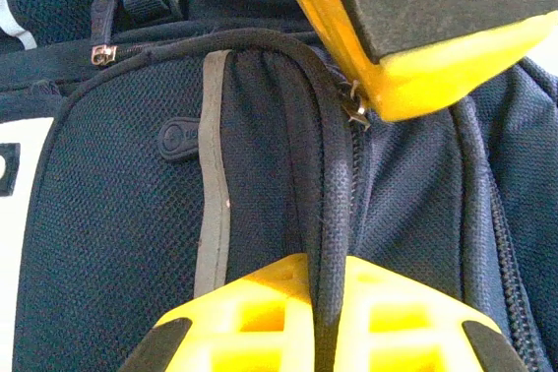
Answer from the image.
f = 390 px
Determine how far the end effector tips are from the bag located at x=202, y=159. 4.8cm away.
